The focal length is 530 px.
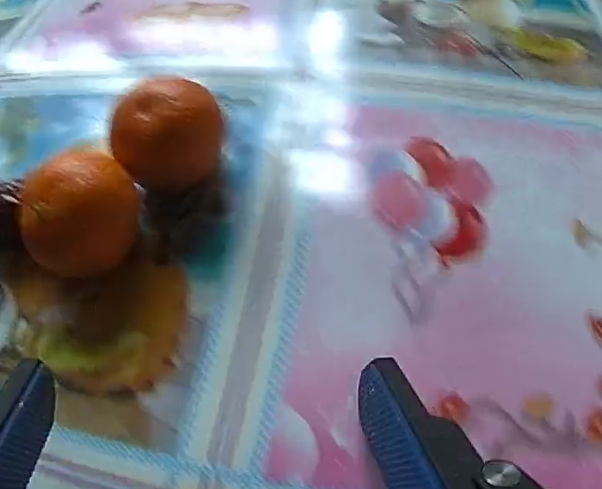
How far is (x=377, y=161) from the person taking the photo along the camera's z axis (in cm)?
16.9

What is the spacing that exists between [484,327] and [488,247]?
2.6cm

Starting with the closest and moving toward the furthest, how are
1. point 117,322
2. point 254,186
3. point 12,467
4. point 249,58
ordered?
point 12,467 → point 117,322 → point 254,186 → point 249,58

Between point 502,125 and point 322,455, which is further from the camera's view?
point 502,125

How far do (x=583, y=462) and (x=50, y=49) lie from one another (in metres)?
0.263

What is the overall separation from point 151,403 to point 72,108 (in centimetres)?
12.6

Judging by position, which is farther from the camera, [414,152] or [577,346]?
[414,152]

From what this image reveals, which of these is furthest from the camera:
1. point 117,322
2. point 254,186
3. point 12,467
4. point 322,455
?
point 254,186

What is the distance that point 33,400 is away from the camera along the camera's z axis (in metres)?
0.095

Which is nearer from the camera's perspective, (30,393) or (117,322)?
(30,393)

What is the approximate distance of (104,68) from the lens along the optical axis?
0.205 m

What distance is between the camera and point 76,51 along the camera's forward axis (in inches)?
8.41

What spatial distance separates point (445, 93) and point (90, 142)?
0.435ft

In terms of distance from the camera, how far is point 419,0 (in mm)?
216

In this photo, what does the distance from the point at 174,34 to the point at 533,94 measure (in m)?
0.151

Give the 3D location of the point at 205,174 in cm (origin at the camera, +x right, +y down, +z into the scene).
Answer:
(-2.9, -2.1, 15.8)

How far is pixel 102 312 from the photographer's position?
146mm

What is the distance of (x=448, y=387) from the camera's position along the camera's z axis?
13.0 centimetres

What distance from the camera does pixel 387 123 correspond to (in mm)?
178

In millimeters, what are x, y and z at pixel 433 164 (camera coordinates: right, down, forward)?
(43, -25, 167)

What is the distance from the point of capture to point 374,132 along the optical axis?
17.6cm

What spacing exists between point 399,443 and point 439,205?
0.271 ft

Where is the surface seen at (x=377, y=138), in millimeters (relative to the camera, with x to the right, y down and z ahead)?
(26, -35, 174)
